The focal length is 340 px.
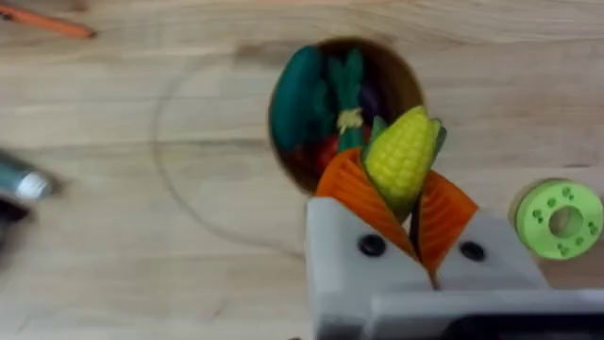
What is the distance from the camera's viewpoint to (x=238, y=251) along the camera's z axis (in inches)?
16.00

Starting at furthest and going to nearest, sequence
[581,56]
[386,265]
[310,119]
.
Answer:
[581,56], [310,119], [386,265]

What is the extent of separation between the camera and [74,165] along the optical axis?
410 millimetres

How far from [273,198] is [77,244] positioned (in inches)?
9.40

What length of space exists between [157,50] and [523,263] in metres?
0.424

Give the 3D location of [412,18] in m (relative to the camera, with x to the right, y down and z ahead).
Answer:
(0.134, -0.183, 0.407)

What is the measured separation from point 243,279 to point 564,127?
1.370 ft

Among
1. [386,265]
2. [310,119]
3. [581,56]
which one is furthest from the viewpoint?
[581,56]

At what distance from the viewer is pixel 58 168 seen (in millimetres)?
410

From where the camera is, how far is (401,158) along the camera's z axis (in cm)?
16.2

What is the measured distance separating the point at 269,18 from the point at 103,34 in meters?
0.200

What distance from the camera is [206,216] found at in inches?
16.03

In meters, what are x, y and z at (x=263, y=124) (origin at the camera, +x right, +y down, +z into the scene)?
(-0.042, -0.058, 0.407)

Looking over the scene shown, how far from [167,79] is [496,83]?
390 mm

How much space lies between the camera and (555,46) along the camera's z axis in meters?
0.404

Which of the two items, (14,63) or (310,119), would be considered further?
(14,63)

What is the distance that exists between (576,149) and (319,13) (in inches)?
13.43

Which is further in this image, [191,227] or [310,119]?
[191,227]

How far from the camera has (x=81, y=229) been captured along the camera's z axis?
1.342 ft

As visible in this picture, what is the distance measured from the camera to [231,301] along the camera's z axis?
1.333ft

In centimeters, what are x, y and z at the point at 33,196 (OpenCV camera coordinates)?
(-31.2, 2.7, 40.2)

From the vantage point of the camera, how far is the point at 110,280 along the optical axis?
0.408 metres

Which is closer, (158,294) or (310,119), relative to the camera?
(310,119)
